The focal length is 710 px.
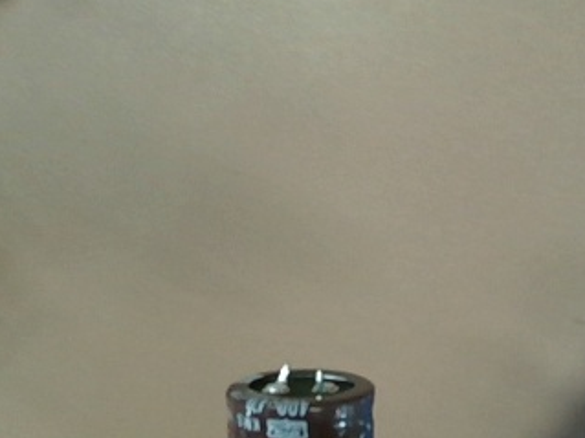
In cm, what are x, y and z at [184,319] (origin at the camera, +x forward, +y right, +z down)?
(34.7, -5.2, 4.9)

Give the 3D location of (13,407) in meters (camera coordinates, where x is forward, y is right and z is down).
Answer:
(0.386, -0.148, 0.101)

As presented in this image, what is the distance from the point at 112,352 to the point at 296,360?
0.317 ft

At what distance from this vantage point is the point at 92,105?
0.349 meters

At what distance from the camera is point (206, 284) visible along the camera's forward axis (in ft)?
1.119

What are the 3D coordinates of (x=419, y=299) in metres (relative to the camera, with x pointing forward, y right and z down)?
(0.310, 0.056, 0.036)

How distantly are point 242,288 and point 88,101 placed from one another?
0.381 ft

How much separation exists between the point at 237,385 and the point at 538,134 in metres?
0.195

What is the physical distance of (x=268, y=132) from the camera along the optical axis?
12.71 inches

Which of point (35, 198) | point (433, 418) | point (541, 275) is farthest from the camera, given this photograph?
point (35, 198)

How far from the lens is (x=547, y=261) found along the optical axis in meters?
0.291

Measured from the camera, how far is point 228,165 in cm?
33.1

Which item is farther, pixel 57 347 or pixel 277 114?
pixel 57 347

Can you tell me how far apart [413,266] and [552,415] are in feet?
0.289

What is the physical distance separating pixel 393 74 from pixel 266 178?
0.241 feet

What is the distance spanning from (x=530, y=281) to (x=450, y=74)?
0.307 feet

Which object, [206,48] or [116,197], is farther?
[116,197]

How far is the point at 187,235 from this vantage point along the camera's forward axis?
341 millimetres

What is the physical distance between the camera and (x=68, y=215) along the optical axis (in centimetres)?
36.1

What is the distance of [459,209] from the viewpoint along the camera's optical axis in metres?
0.300

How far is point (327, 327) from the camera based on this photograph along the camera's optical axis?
12.79 inches

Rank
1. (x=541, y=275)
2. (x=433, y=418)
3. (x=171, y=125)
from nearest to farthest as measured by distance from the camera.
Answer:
(x=541, y=275), (x=433, y=418), (x=171, y=125)

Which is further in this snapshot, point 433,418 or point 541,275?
point 433,418
